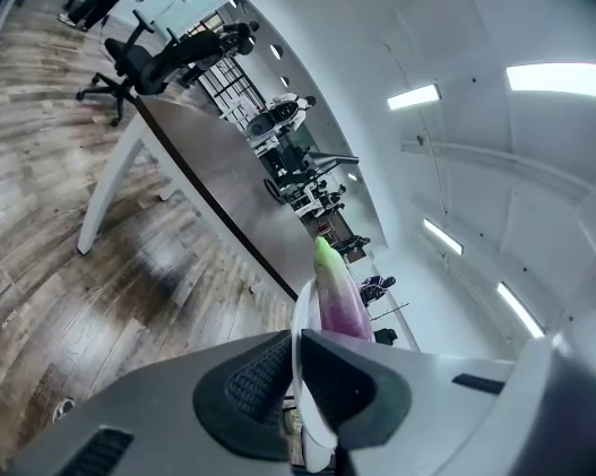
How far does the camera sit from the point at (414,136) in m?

Looks like 3.18 m.

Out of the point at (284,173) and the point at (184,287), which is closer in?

Should be the point at (184,287).

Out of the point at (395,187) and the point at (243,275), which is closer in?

It's the point at (243,275).

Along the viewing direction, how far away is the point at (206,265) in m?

The point at (206,265) sits about 1.20 m away.

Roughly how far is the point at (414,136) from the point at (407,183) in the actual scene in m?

Best guess: 1.43 m.

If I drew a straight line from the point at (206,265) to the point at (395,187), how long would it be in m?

They're about 4.99 m apart.

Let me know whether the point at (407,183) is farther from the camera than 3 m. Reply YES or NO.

YES.

